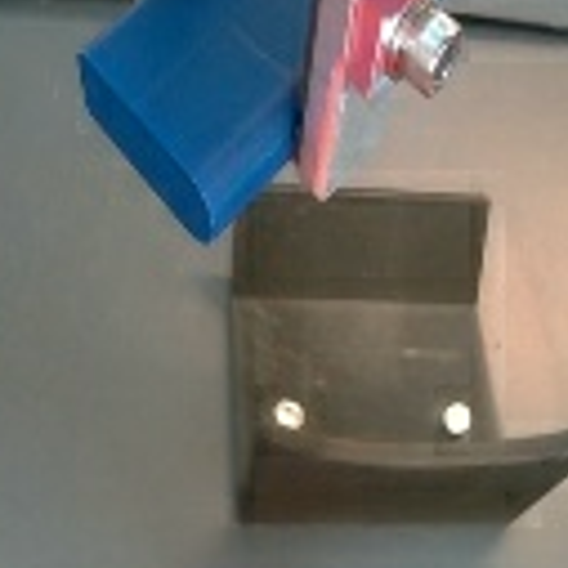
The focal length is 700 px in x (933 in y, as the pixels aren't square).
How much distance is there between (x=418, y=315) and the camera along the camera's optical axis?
1.129ft

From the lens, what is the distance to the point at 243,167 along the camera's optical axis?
0.443 feet

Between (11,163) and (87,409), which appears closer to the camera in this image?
(87,409)

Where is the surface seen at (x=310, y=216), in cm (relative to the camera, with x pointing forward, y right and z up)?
(32.5, 1.2, 2.3)

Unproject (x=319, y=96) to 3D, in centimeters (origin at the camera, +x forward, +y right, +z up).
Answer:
(12.5, 0.6, 2.5)

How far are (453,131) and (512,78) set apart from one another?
5.5cm

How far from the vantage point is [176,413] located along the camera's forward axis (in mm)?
310

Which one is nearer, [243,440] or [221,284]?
[243,440]

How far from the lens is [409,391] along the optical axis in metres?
0.328

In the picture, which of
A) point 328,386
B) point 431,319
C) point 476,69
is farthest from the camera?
point 476,69

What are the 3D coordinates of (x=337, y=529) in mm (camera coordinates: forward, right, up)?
(306, 22, -77)

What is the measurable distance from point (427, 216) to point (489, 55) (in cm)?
13.8

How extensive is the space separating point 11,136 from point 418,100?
0.744 ft

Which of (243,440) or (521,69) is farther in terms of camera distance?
(521,69)

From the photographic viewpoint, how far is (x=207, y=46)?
5.58 inches

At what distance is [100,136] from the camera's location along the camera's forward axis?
358 mm

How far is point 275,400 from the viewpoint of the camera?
12.36 inches

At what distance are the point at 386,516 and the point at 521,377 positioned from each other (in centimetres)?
9.1

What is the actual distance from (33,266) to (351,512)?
0.166m

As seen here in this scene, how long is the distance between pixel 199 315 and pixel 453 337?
120 millimetres

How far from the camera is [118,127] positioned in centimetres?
14.0

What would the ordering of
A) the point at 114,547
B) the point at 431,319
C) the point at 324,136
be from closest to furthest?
the point at 324,136 → the point at 114,547 → the point at 431,319

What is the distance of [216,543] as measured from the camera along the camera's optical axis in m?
0.294
